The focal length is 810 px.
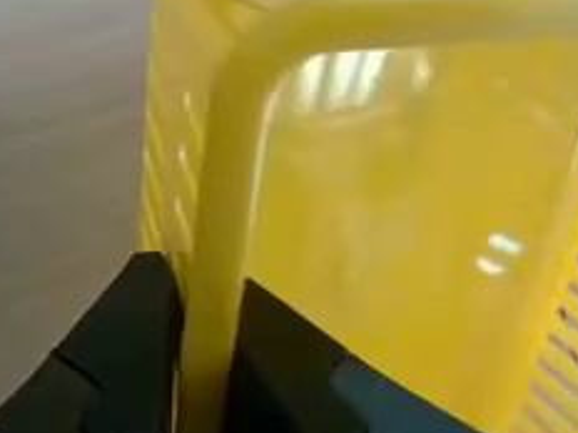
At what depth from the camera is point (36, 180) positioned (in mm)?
170

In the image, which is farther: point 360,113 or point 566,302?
point 566,302

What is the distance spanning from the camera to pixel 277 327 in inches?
3.30

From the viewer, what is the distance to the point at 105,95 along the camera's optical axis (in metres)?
0.177

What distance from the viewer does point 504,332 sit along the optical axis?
17.3 cm

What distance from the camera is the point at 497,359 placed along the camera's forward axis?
0.175 m

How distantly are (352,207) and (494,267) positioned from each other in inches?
1.37

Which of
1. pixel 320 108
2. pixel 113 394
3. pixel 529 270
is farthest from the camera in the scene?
pixel 529 270

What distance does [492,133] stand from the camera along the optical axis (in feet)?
0.488

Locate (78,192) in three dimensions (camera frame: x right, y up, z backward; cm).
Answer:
(-4.7, 0.5, -17.5)

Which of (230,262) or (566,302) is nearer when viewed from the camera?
(230,262)

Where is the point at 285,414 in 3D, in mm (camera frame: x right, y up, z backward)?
(-1, -16, -67)

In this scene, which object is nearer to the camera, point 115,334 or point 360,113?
point 115,334

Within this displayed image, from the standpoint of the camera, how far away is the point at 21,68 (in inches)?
6.57

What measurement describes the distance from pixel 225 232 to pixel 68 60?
0.376 ft

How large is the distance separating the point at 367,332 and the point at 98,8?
0.089 metres

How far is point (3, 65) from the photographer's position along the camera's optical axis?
0.541ft

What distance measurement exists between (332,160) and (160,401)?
7.7cm

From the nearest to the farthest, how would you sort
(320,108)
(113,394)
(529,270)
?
(113,394) → (320,108) → (529,270)

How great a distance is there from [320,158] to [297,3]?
7.4cm

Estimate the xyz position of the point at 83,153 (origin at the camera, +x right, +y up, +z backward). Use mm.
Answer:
(-46, 14, -175)

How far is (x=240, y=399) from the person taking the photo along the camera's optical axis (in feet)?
0.253
